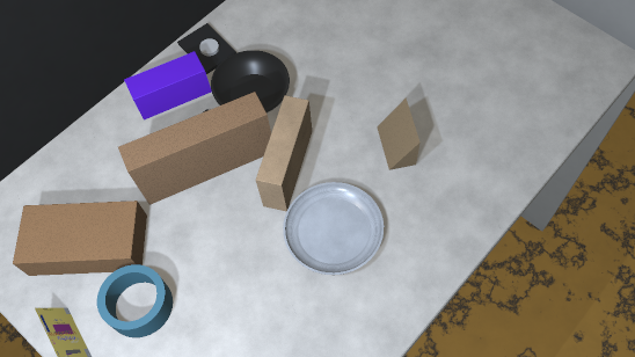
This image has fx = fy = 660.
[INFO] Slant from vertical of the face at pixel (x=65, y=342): 29°
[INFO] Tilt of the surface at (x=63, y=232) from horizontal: 0°
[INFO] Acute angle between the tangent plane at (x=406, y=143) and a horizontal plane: 58°
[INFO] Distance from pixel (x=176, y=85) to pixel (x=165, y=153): 18.3 centimeters
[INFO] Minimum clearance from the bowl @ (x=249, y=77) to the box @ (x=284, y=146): 3.0 centimeters
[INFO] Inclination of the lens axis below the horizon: 62°
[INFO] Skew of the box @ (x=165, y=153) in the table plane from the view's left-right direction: 25°
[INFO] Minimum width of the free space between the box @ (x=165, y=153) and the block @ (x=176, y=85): 11.5 centimeters
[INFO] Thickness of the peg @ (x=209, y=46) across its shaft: 3.5 centimeters
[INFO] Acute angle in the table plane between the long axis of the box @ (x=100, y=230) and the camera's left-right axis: 1°
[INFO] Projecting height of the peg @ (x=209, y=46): 0.7 centimeters
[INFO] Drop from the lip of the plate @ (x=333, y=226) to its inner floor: 1.4 centimeters
